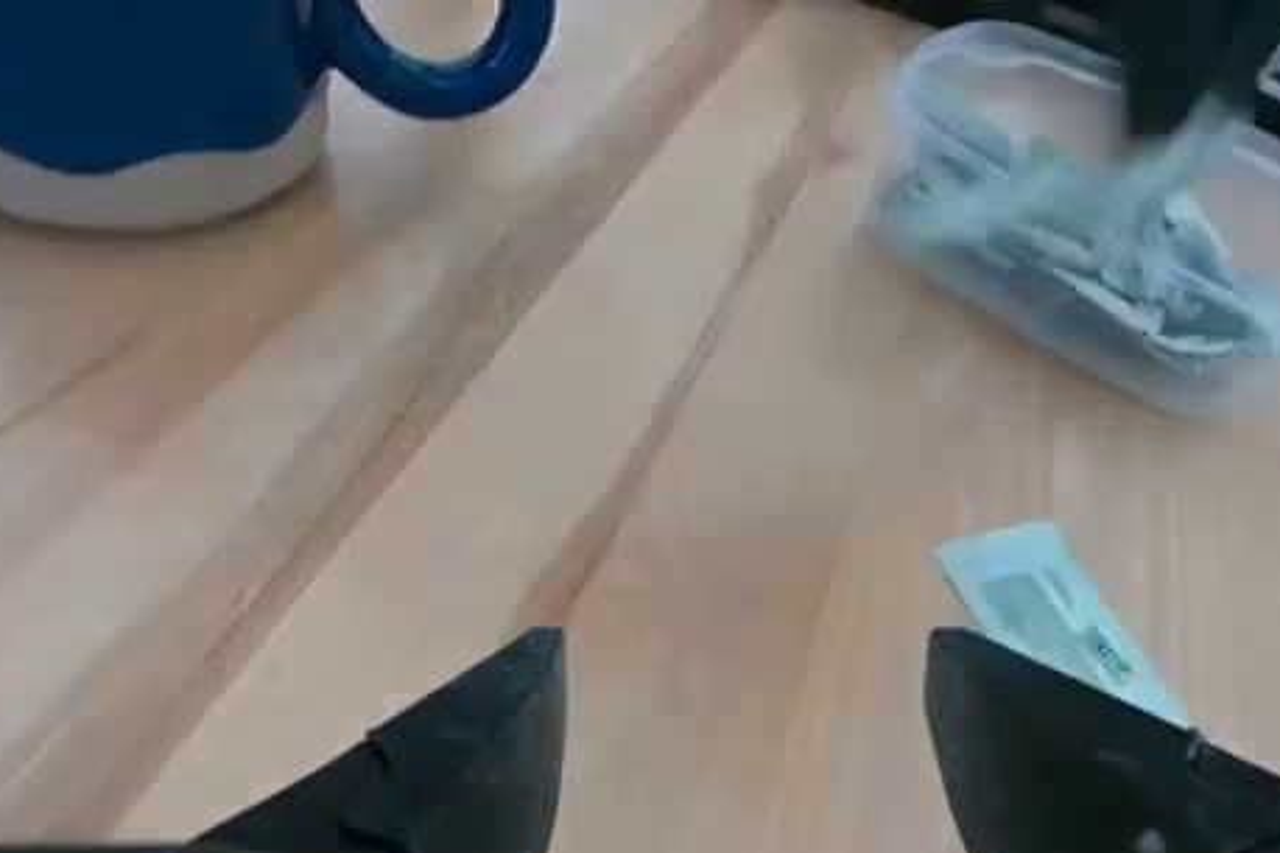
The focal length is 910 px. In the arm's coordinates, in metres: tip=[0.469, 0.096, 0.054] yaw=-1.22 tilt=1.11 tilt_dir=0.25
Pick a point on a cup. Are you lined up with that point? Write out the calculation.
Cup: pixel (107, 113)
Going straight down, the gripper lands at: (651, 851)
Offset right in the image ≈ -0.130 m
Offset up in the image ≈ 0.135 m
Image right, in the arm's axes = (cos(yaw), sin(yaw)) = (cos(-1.22), sin(-1.22)) = (0.344, -0.939)
Image up, in the arm's axes = (-sin(yaw), cos(yaw)) = (0.939, 0.344)
Move = offset right × image right + offset up × image up = -0.130 × (0.344, -0.939) + 0.135 × (0.939, 0.344) = (0.082, 0.169) m
New position = tip + move = (0.469, 0.096) + (0.082, 0.169) = (0.551, 0.265) m
Length of the move = √(0.082² + 0.169²) = 0.188 m
Lined up (within 0.02 m)? 0.188 ≥ 0.02, so no
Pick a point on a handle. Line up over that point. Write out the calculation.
Handle: pixel (423, 88)
Going straight down, the gripper lands at: (651, 851)
Offset right in the image ≈ -0.070 m
Offset up in the image ≈ 0.186 m
Image right, in the arm's axes = (cos(yaw), sin(yaw)) = (cos(-1.22), sin(-1.22)) = (0.344, -0.939)
Image up, in the arm's axes = (-sin(yaw), cos(yaw)) = (0.939, 0.344)
Move = offset right × image right + offset up × image up = -0.070 × (0.344, -0.939) + 0.186 × (0.939, 0.344) = (0.151, 0.130) m
New position = tip + move = (0.469, 0.096) + (0.151, 0.130) = (0.620, 0.226) m
Length of the move = √(0.151² + 0.130²) = 0.199 m
Already lined up (within 0.02 m)? 0.199 ≥ 0.02, so no
